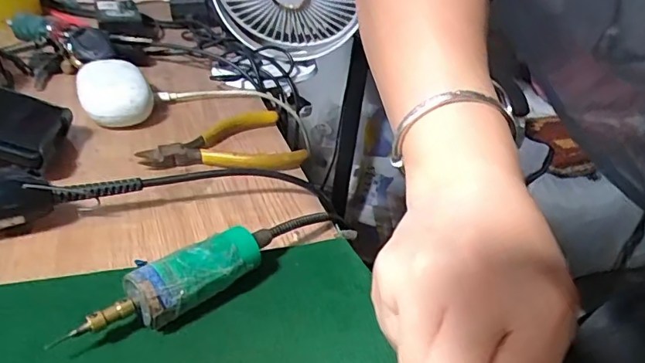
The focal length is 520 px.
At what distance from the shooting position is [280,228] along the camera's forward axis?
300 mm

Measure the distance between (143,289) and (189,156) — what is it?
0.160 meters

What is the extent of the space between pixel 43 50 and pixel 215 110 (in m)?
0.198

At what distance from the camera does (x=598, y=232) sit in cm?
109.1

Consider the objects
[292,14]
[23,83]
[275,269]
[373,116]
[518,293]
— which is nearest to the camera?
[518,293]

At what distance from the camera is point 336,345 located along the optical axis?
0.252 meters

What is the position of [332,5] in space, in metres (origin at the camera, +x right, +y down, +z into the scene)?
(0.011, -0.180, 0.535)

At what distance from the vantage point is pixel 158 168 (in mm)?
374

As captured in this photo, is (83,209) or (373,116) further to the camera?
(373,116)

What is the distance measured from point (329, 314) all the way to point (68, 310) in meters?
0.130

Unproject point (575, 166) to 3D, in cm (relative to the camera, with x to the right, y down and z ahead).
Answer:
(55.3, -3.3, 113.7)

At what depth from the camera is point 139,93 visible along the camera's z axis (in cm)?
41.7

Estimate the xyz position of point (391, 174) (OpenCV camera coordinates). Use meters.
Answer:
(0.190, -0.018, 1.433)

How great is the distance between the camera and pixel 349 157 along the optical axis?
1.457 metres

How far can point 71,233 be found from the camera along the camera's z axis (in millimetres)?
309

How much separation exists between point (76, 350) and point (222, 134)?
223mm

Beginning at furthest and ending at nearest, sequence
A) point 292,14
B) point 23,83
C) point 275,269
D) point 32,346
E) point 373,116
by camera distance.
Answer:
point 373,116, point 292,14, point 23,83, point 275,269, point 32,346

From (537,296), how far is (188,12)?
621 millimetres

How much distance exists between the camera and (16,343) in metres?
0.238

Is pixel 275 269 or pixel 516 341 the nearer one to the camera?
pixel 516 341

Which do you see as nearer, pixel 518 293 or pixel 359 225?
pixel 518 293

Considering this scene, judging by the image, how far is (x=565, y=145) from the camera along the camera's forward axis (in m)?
1.208
